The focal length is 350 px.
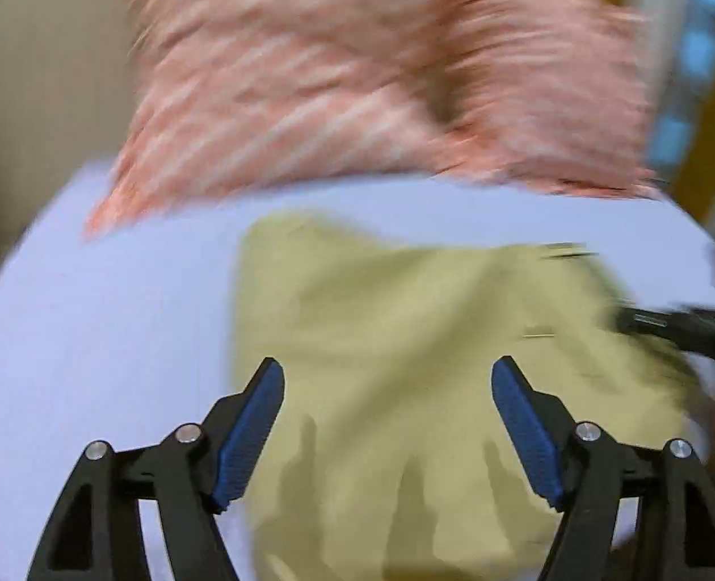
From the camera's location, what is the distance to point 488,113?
0.443 m

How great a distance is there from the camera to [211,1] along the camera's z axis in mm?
295

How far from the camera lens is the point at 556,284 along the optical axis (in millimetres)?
263

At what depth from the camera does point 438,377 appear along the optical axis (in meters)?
0.213

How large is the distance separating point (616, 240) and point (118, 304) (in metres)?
0.571

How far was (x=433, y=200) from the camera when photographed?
0.388 metres

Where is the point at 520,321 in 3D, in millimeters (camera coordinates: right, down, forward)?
(119, 24, 237)

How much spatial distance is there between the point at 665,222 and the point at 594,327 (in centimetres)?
47.1

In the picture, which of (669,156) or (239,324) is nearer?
(239,324)

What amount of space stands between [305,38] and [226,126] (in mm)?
155

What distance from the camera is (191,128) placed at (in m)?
0.332

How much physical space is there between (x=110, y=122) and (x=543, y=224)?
0.681 meters

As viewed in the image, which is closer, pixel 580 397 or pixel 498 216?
pixel 580 397

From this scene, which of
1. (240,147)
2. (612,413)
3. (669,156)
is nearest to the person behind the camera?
(612,413)

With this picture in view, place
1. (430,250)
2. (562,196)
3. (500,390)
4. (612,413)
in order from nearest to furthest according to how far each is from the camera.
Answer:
(500,390) → (612,413) → (430,250) → (562,196)

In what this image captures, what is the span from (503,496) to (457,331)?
11.6 cm

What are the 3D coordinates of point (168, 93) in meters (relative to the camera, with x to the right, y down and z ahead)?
(-0.232, -0.229, 0.323)

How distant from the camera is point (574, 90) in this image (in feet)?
1.233

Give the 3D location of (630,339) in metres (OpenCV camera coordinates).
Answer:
(0.227, 0.044, 0.225)

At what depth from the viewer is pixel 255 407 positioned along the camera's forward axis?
90 mm

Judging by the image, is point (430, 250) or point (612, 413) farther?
point (430, 250)

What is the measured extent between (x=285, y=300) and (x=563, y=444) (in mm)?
198

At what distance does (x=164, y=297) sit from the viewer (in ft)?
0.842
